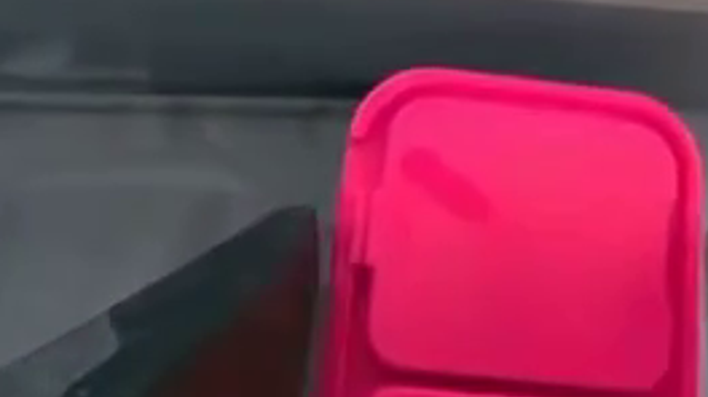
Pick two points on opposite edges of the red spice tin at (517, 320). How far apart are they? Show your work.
Physical span ~ 4.4 cm
Edges: (332, 314), (702, 327)
Span in pixels = sqrt((702 - 332)**2 + (327 - 314)**2) = 370 px
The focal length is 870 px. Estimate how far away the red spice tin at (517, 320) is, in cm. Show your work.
Distance from the camera = focal length * physical span / span in pixels = 870 * 4.4 / 370 = 10.3 cm
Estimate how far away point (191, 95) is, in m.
0.187
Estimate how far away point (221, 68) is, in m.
0.185
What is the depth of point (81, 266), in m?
0.175
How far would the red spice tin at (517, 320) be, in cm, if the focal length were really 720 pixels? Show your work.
Distance from the camera = focal length * physical span / span in pixels = 720 * 4.4 / 370 = 8.6 cm
